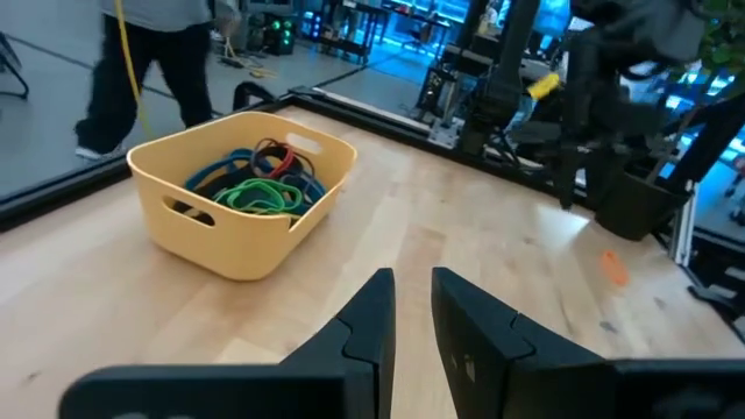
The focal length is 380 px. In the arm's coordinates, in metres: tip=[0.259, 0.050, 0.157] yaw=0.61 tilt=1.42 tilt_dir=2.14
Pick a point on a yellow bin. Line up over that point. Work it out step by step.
Yellow bin: pixel (241, 246)
Where the gripper would land: below the image
Error right in the image ≈ -0.083 m
Error up in the image ≈ 0.148 m
Image right, in the arm's axes = (cos(yaw), sin(yaw)) = (cos(0.61), sin(0.61)) = (0.820, 0.573)
Image up, in the arm's axes = (-sin(yaw), cos(yaw)) = (-0.573, 0.820)
Move = error right × image right + error up × image up = -0.083 × (0.820, 0.573) + 0.148 × (-0.573, 0.820) = (-0.153, 0.074) m
Target = tip + move = (0.259, 0.050) + (-0.153, 0.074) = (0.106, 0.124) m
Distance to move = √((-0.153)² + 0.074²) = 0.170 m
Already lined up (within 0.02 m)? 0.170 ≥ 0.02, so no
